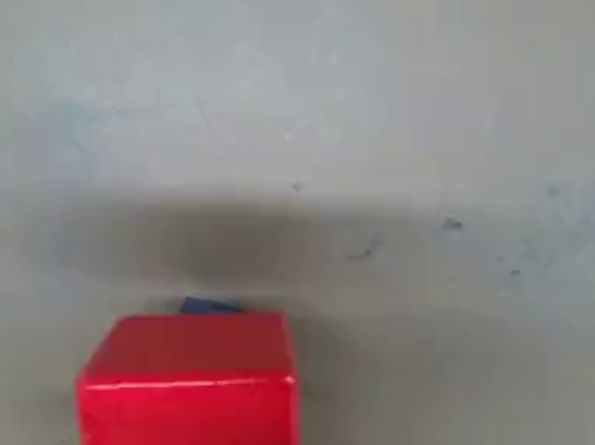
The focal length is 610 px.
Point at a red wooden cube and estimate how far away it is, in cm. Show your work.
Location: (186, 431)
Edge pixels: (80, 439), (299, 439)
Size in pixels = 299 - 80 = 219 px
True size: about 4.4 cm
Distance = focal length * true size / size in pixels = 610 * 4.4 / 219 = 12.3 cm
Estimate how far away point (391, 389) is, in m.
0.24
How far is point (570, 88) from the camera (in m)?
0.22
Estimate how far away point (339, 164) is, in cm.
22.5
